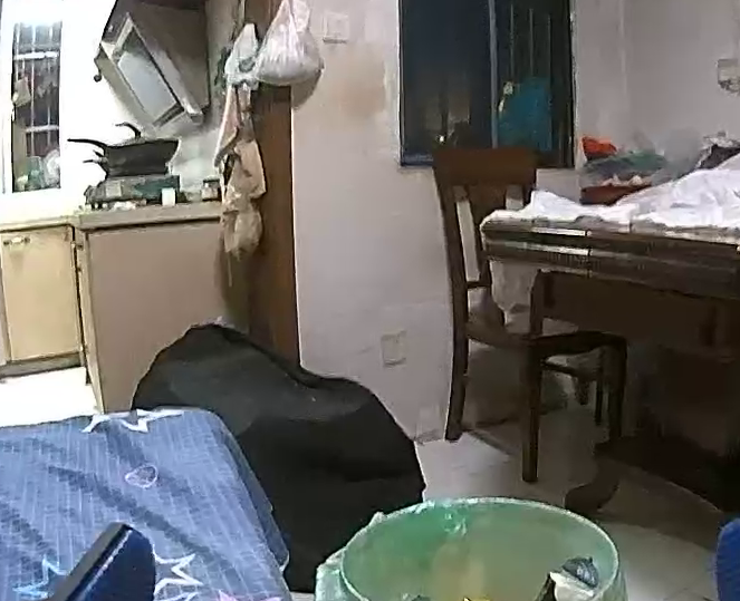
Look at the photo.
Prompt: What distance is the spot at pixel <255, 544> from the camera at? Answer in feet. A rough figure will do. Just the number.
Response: 2

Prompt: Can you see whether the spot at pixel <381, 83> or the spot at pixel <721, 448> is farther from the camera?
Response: spot at pixel <381, 83>

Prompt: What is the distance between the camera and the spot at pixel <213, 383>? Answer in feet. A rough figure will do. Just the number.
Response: 6

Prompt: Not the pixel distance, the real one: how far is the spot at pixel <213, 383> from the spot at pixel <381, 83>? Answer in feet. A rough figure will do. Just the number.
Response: 3

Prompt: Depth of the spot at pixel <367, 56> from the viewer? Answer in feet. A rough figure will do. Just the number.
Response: 6

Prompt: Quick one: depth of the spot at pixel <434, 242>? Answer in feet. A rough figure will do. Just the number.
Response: 7

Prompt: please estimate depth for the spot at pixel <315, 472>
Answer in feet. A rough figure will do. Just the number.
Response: 5

